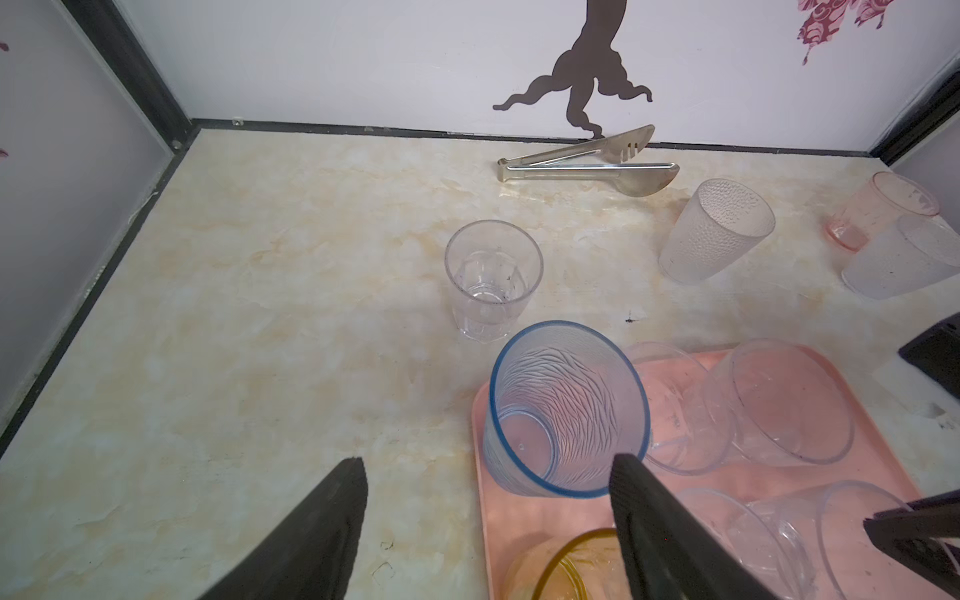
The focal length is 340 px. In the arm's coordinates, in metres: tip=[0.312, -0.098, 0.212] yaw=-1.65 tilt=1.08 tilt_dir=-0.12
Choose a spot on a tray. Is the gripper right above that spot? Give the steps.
Tray: pixel (521, 521)
Going straight down, the gripper lands at: (461, 518)
Error right in the picture: about 0.046 m
Error up in the picture: about -0.002 m
Picture right, in the arm's axes = (cos(yaw), sin(yaw)) = (cos(-1.65), sin(-1.65)) = (-0.079, -0.997)
Picture up, in the arm's axes = (-sin(yaw), cos(yaw)) = (0.997, -0.079)
Move = error right * picture right + error up * picture up = 0.046 * (-0.079, -0.997) + (-0.002) * (0.997, -0.079) = (-0.006, -0.046) m
Goal = tip + move = (0.312, -0.098) + (-0.006, -0.046) = (0.306, -0.144) m
Distance to move = sqrt((-0.006)^2 + (-0.046)^2) = 0.046 m
Lined up (within 0.02 m)? 0.046 >= 0.02, so no
